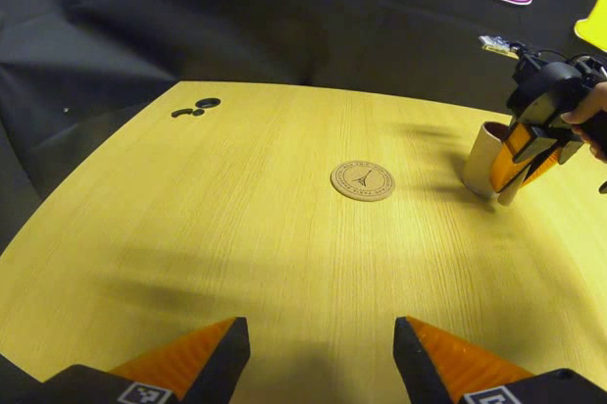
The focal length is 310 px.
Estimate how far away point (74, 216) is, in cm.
32.0
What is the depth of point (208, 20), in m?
0.549
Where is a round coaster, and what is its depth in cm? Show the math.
Location: (361, 179)
Opposite edges: (330, 180), (393, 180)
Size in the image = 393 − 330 = 63 px
Physical size ≈ 9.0 cm
Distance from the camera = focal length × physical size ÷ size in the image = 310 × 9.0 ÷ 63 = 44.3 cm
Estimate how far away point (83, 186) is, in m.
0.367
